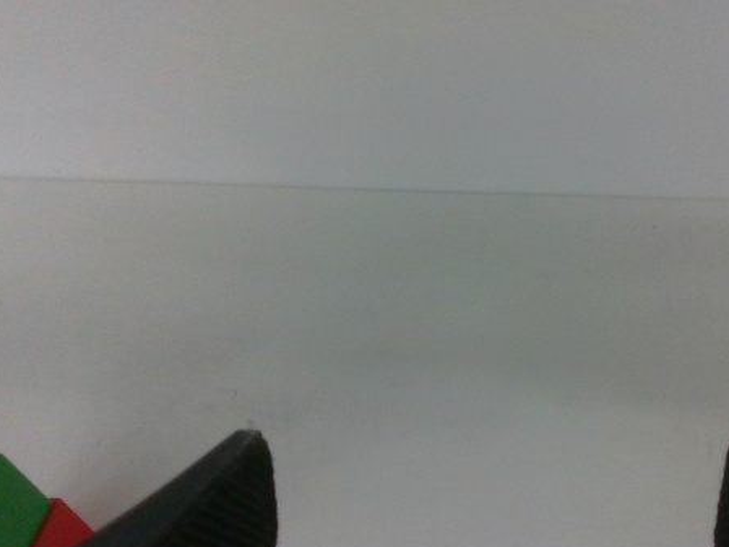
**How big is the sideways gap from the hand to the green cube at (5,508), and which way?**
22.4 centimeters left

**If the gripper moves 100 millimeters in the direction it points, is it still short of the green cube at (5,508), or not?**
yep

